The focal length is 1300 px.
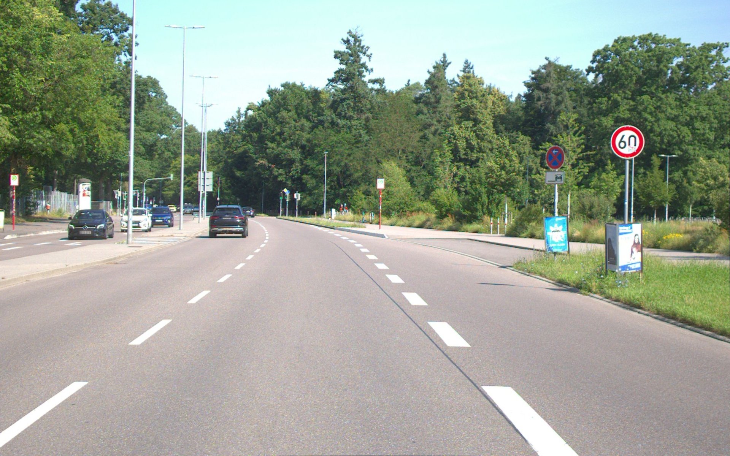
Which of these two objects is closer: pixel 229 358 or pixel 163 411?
pixel 163 411

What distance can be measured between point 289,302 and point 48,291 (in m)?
4.71

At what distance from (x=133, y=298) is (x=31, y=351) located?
7529mm

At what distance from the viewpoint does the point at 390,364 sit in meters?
12.4

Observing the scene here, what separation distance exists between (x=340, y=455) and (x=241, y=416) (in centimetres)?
165

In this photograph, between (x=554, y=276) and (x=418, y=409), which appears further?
(x=554, y=276)

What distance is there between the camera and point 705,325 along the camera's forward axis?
1701cm

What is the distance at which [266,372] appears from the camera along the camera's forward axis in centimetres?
1192

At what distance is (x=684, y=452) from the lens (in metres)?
8.43

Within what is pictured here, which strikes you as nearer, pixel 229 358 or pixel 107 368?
pixel 107 368

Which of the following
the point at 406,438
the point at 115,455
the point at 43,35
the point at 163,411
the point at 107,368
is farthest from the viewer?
the point at 43,35

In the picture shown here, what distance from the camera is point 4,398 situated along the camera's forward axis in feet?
33.7

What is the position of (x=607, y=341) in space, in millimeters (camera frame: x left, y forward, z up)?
(-2871, 15246, -1378)

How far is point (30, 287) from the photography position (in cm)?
2332

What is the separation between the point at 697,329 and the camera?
17023 mm

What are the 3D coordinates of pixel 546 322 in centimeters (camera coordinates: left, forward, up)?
(-249, 1762, -134)

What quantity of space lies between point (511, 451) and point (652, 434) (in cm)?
126

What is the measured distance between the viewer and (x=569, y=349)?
14.3 meters

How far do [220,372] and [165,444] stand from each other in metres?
3.47

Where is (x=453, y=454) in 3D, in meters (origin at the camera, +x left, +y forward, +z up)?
(-0.57, 8.13, -1.43)

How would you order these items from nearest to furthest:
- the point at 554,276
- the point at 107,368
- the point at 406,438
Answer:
1. the point at 406,438
2. the point at 107,368
3. the point at 554,276

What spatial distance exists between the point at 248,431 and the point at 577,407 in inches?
111

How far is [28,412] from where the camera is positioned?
9467 millimetres
